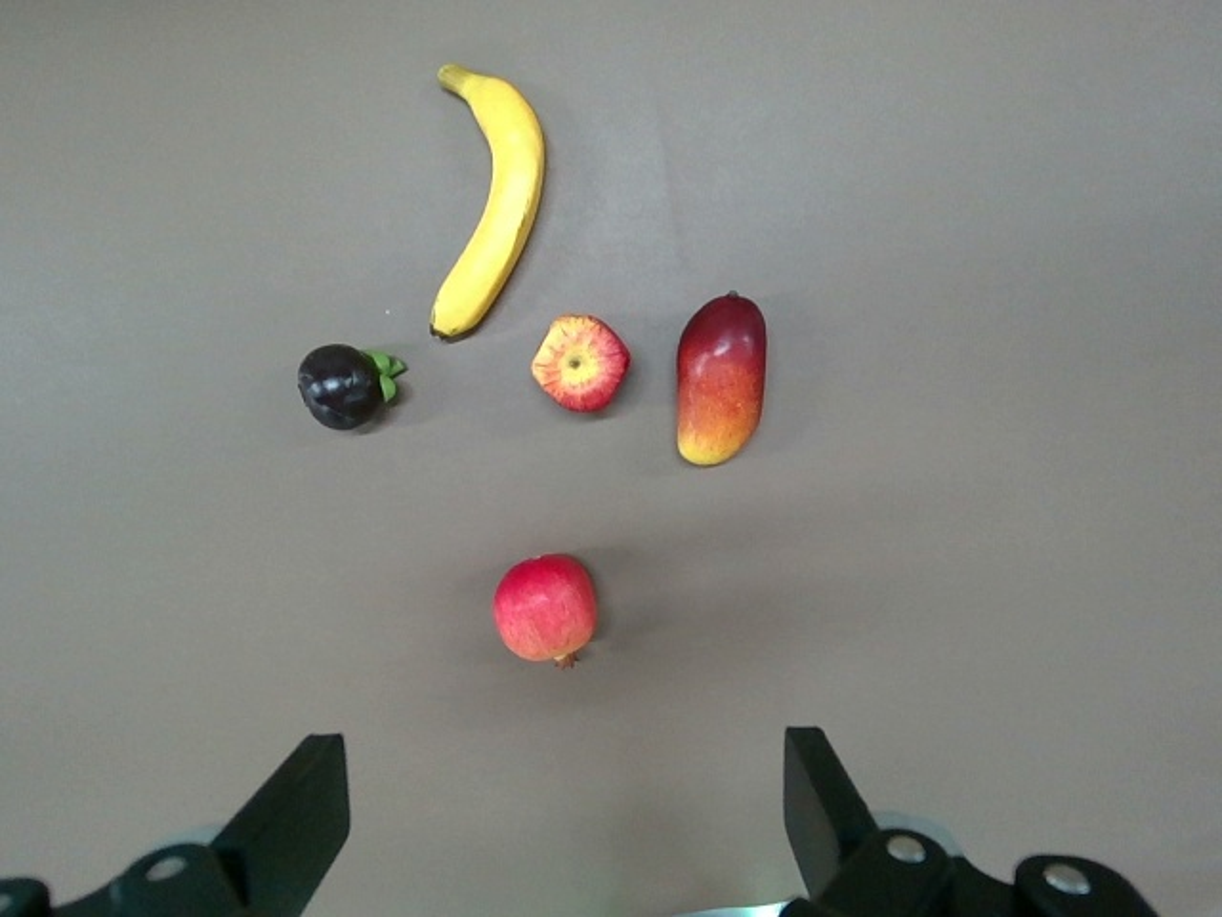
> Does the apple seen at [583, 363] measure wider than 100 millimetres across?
No
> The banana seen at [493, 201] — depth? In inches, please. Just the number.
20.0
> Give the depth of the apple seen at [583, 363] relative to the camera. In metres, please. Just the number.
0.504
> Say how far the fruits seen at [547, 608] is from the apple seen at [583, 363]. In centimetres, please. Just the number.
17.6
